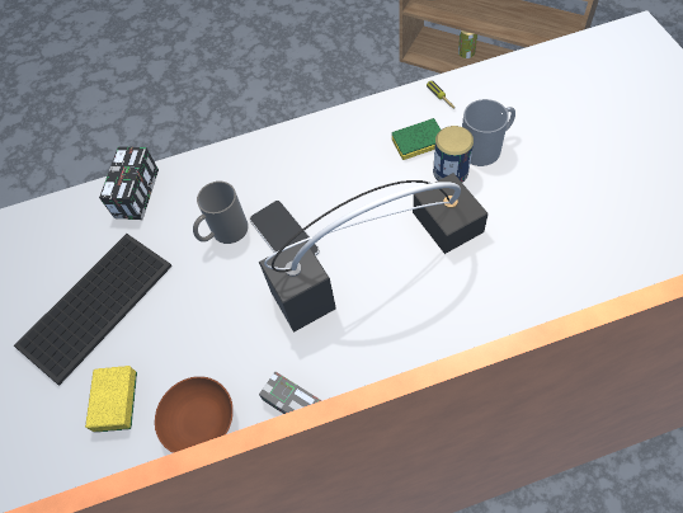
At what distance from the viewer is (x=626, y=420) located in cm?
119.5

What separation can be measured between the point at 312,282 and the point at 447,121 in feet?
1.804

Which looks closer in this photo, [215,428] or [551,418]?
[551,418]

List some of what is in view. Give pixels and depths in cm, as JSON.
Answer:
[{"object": "sponge", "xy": [415, 139], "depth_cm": 132.0}, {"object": "can", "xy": [452, 153], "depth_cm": 118.8}, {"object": "phone", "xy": [278, 226], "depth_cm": 125.7}, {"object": "bowl", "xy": [193, 413], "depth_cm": 108.5}]

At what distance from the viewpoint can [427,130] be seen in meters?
1.330

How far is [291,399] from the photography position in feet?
3.443

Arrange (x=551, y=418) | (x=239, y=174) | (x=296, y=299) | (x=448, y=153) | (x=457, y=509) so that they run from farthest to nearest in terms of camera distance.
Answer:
(x=457, y=509) > (x=239, y=174) > (x=448, y=153) > (x=296, y=299) > (x=551, y=418)

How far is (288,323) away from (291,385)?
0.128 metres

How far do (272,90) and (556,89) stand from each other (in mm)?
1289

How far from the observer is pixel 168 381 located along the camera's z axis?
1.122m

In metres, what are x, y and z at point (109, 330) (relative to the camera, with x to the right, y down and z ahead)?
(-0.443, 0.142, 1.175)

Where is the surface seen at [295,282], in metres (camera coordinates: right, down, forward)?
(-0.079, 0.044, 1.053)

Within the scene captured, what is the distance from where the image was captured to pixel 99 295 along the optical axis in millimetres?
1203

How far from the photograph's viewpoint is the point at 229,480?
0.607m

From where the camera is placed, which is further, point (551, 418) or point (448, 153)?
point (448, 153)

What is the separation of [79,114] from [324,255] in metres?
1.654

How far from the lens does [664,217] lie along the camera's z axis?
120.4 centimetres

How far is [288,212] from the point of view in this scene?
4.174 feet
